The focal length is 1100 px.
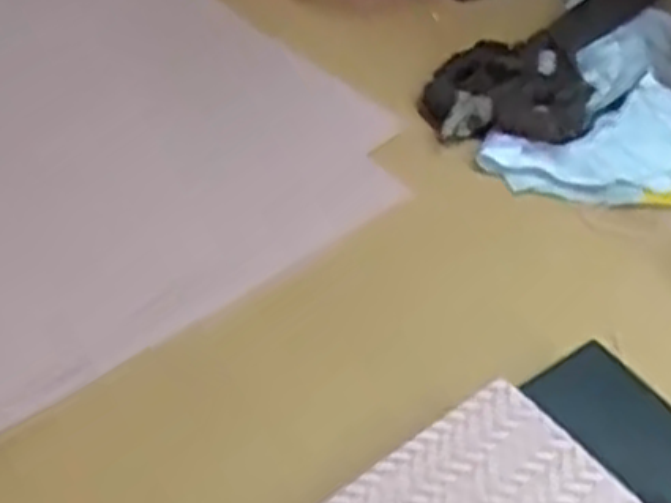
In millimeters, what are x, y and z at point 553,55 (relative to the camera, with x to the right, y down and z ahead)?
(121, -108, 604)

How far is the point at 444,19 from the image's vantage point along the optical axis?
670 millimetres

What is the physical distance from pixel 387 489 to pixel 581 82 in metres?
0.262

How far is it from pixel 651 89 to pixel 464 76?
10.3cm

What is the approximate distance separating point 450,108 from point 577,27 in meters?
0.115

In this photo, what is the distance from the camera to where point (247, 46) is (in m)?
0.762

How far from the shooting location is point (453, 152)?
56.2 cm

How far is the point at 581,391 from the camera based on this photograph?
17.57 inches

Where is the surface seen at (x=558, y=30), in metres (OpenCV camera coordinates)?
(0.126, -0.125, 0.617)

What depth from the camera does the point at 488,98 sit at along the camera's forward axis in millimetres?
566

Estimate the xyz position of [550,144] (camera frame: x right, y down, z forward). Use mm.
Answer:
(109, -55, 557)

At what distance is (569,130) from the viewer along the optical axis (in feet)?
1.797

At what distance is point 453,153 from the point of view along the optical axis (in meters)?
0.561

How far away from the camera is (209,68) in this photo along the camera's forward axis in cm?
77.7

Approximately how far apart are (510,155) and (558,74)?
2.50 inches

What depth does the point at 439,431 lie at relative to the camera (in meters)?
0.427
